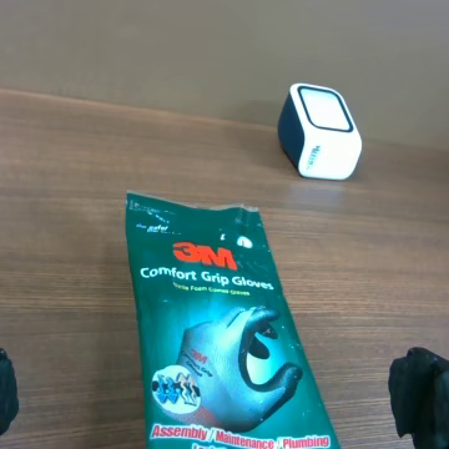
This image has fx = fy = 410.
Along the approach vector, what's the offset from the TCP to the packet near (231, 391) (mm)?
approx. 109 mm
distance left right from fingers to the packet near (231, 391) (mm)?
right: 14 mm
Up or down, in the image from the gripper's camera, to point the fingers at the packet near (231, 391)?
down
